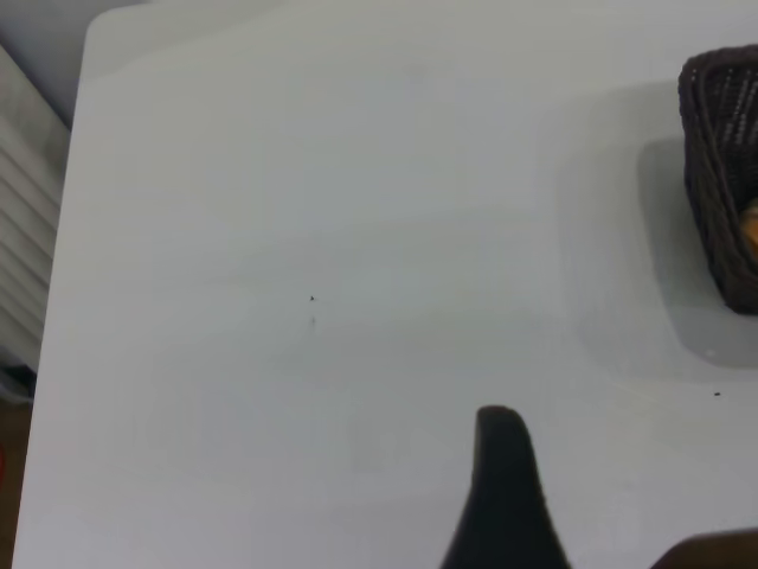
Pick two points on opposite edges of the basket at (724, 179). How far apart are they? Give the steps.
Real size ≈ 16.6 cm
Edge pixels: (717, 50), (717, 288)
Size in the image = 288 − 50 = 238 px
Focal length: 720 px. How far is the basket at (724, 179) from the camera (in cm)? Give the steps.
Distance = focal length × real size ÷ size in the image = 720 × 16.6 ÷ 238 = 50.2 cm
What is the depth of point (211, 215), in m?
0.610
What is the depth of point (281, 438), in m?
0.512
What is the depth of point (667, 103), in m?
0.611
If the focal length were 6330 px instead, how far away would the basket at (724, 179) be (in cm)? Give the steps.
Distance = focal length × real size ÷ size in the image = 6330 × 16.6 ÷ 238 = 441.5 cm
